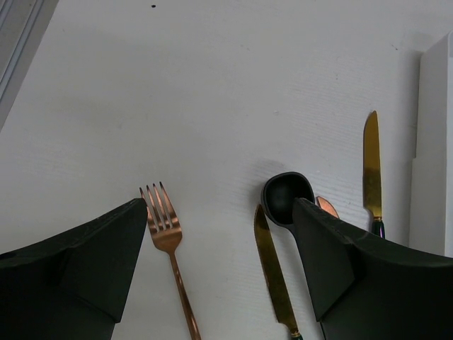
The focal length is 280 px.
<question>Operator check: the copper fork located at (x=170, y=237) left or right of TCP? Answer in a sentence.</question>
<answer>The answer is left.</answer>
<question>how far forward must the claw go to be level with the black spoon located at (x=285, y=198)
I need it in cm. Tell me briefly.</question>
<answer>5.9 cm in the pointing direction.</answer>
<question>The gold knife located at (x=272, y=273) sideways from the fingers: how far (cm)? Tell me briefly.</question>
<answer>4.6 cm right, more or less.</answer>
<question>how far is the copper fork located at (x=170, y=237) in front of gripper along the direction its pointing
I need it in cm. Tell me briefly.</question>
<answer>3.0 cm.</answer>
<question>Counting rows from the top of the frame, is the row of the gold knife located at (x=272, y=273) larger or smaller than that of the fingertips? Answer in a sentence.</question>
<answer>The row number is larger for the gold knife located at (x=272, y=273).</answer>
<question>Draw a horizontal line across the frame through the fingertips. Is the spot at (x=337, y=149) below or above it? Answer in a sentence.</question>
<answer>The spot at (x=337, y=149) appears above the fingertips in the frame.</answer>
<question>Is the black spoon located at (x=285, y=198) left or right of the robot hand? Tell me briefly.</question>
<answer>Looks like right.</answer>
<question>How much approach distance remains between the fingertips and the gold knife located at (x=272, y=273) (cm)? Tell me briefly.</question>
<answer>About 0.6 cm.</answer>
